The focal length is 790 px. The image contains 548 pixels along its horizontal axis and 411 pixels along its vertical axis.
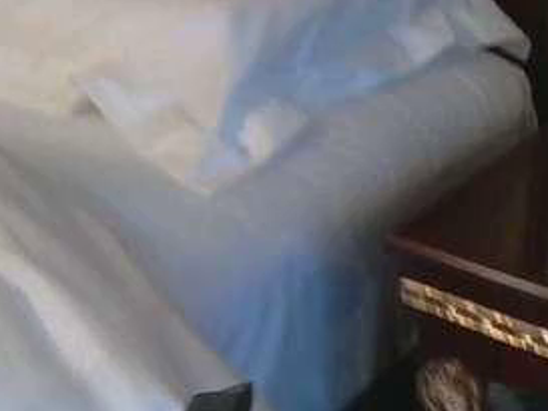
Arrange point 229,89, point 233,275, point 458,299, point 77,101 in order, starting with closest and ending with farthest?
point 458,299 < point 233,275 < point 229,89 < point 77,101

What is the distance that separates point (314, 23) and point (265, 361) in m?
0.293

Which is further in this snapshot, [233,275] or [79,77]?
[79,77]

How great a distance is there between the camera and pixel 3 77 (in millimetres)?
764

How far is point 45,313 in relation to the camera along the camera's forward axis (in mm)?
423

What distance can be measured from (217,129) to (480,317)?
0.250 meters

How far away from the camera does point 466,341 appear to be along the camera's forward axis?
1.508 feet

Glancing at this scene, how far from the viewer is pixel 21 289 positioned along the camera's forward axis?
436 millimetres

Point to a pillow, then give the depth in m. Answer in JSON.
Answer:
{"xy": [165, 23], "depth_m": 0.637}

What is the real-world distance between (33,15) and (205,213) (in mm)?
308

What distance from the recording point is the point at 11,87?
760 mm

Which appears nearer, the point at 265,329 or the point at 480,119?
the point at 265,329

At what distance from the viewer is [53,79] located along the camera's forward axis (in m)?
0.716

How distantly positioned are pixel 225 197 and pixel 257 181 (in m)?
0.030

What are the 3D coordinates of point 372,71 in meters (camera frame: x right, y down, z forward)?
(0.091, -0.122, 0.713)

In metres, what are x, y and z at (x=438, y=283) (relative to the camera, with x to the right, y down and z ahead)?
(0.098, 0.046, 0.457)

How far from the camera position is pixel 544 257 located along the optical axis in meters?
0.446

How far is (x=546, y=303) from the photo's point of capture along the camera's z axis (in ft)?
1.362
